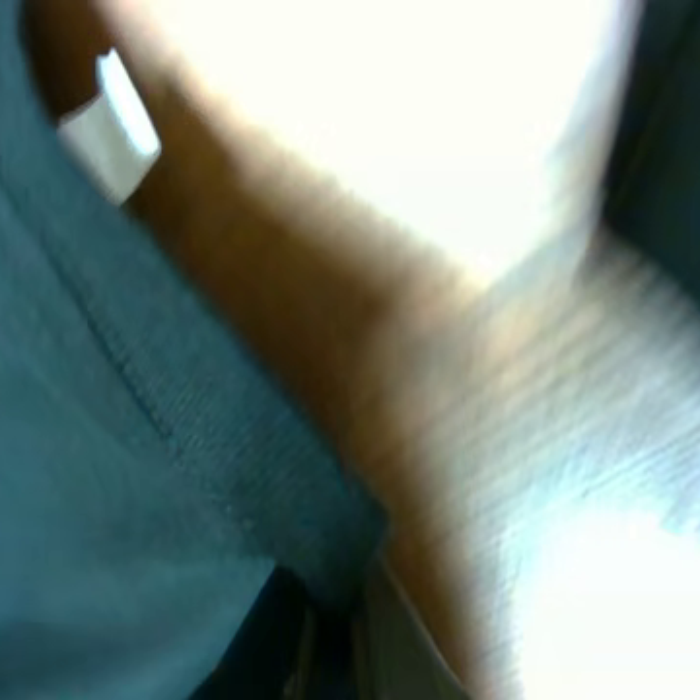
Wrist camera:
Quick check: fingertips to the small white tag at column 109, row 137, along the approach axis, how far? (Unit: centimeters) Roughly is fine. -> About 7cm.
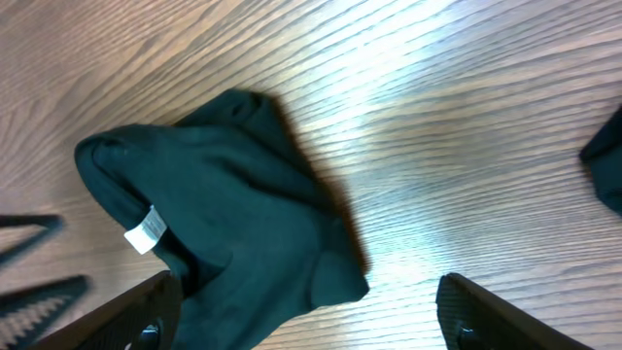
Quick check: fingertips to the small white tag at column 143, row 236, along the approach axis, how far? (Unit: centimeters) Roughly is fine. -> About 15cm.
